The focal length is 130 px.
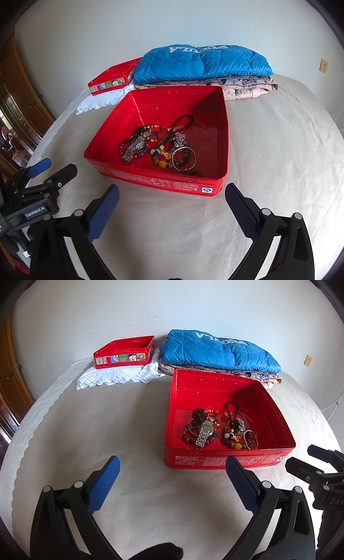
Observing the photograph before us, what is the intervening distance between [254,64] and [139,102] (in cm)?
37.1

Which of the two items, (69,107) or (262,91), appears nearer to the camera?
(262,91)

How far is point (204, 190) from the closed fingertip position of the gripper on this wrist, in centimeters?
6.8

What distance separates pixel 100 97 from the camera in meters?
0.46

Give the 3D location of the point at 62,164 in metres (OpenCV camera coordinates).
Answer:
(-0.341, 0.056, 0.305)

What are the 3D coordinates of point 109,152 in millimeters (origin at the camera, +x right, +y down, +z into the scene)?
(-143, 14, 283)

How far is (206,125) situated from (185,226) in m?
0.21

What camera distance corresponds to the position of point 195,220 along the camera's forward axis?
17.4cm

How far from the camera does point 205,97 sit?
0.30 metres

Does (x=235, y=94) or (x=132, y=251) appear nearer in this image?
(x=132, y=251)

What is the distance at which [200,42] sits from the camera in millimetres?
470

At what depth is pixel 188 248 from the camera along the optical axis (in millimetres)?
148

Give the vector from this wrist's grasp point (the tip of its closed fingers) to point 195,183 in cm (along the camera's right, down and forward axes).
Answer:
(2.9, 0.9, 3.1)

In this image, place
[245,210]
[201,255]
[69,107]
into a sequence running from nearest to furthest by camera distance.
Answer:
[245,210], [201,255], [69,107]

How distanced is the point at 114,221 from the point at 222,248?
180 mm

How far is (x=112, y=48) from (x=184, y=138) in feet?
2.31

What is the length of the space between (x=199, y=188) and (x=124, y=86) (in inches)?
19.32

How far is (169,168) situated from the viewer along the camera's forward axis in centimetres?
23.7

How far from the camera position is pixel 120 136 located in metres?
0.32

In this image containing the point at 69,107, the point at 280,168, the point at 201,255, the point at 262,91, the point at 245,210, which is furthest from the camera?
the point at 69,107

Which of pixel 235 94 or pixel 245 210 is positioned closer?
pixel 245 210

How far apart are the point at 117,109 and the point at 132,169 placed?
0.19 metres

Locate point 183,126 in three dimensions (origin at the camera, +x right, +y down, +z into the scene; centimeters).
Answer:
(2.7, -4.6, 30.3)

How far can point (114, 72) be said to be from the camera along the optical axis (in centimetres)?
65.3

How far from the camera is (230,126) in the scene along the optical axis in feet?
0.90

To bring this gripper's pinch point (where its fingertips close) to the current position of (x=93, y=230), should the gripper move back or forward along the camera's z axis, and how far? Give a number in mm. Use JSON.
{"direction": "back", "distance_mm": 72}

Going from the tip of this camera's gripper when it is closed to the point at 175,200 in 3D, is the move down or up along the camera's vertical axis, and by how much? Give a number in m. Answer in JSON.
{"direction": "down", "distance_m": 0.050}
